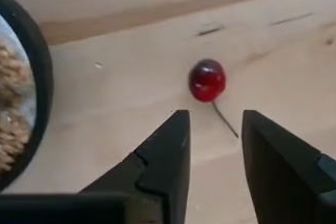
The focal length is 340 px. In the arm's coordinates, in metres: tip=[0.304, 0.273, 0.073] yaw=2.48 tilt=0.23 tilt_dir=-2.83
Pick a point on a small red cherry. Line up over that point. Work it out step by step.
Small red cherry: pixel (205, 80)
Where the gripper would land: (192, 82)
Gap right in the image ≈ 0.007 m
Gap up in the image ≈ 0.001 m
Image right, in the arm's axes = (cos(yaw), sin(yaw)) = (cos(2.48), sin(2.48)) = (-0.789, 0.614)
Image up, in the arm's axes = (-sin(yaw), cos(yaw)) = (-0.614, -0.789)
Move = gap right · image right + gap up · image up = 0.007 · (-0.789, 0.614) + 0.001 · (-0.614, -0.789) = (-0.006, 0.004) m
Target = tip + move = (0.304, 0.273) + (-0.006, 0.004) = (0.298, 0.277) m
Distance to move = √((-0.006)² + 0.004²) = 0.007 m
Lined up before the move (within 0.02 m)? 0.007 < 0.02, so yes
